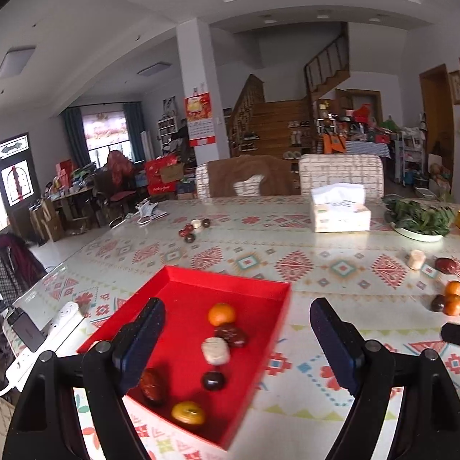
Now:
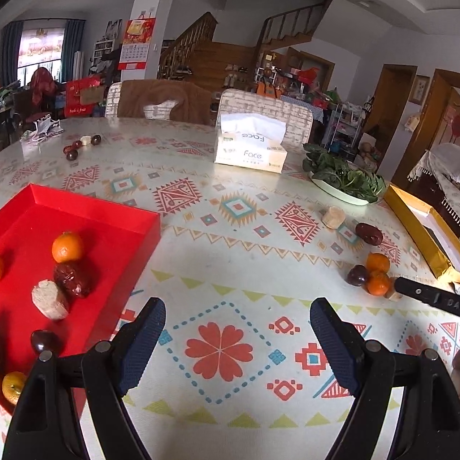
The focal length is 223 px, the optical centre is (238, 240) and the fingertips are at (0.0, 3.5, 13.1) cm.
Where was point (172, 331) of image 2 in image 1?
[310, 362]
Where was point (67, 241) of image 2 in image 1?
[224, 309]
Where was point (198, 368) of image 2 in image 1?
[330, 384]
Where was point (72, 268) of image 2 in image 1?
[232, 327]
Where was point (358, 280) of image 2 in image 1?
[439, 307]
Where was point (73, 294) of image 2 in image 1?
[234, 345]
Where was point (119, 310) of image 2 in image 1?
[269, 353]
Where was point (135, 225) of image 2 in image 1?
[272, 294]
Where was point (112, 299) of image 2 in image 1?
[267, 346]
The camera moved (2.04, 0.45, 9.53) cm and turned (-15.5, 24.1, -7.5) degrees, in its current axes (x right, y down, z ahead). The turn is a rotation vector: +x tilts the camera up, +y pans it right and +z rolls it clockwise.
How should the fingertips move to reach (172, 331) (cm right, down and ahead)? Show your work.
Match in image 1: (310, 362)
Lens distortion: too large to triangulate
Estimated depth: about 16.8 cm
Right of the camera: about -5.4 cm
Down from the camera: about 7.6 cm
Offset = (right, down, depth) - fingertips = (-5.4, 7.6, 16.8) - (0.0, 3.5, 13.1) = (-5.4, 4.1, 3.7) cm
Would closing now pinch that exact spot? no
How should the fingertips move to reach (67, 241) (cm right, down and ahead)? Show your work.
Match in image 1: (224, 309)
Lens distortion: too large to triangulate
Estimated depth: about 16.5 cm
Right of the camera: about -16.2 cm
Down from the camera: about 0.1 cm
Offset = (right, down, depth) - fingertips = (-16.2, 0.1, 16.5) - (0.0, 3.5, 13.1) = (-16.2, -3.4, 3.4) cm
Would closing now pinch that exact spot? no
